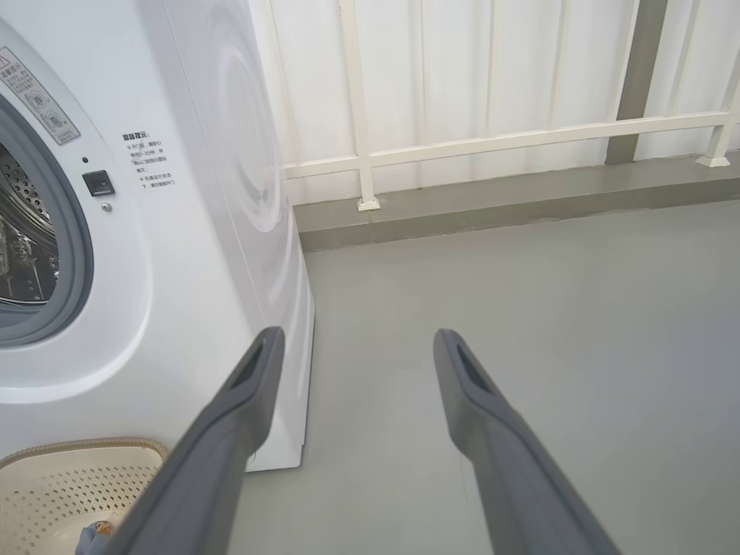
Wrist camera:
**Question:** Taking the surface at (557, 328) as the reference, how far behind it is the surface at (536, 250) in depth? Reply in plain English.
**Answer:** The camera's distance to the surface at (536, 250) is greater than its distance to the surface at (557, 328) by 10.2 inches.

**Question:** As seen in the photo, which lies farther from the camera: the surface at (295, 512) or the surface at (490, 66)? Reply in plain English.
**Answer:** Of the surface at (295, 512) and the surface at (490, 66), the camera is farther from the surface at (490, 66).

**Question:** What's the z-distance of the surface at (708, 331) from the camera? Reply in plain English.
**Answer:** From the viewpoint of this photo, the surface at (708, 331) is 27.7 inches away.

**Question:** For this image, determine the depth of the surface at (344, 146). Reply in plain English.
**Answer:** The surface at (344, 146) sits 43.9 inches from the camera.

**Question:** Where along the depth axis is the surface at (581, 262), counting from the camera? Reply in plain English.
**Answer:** Seen from the camera, the surface at (581, 262) lies at a depth of 37.0 inches.

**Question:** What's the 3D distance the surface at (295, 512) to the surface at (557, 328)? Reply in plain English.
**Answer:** Going straight from the surface at (295, 512) to the surface at (557, 328) covers 22.3 inches.

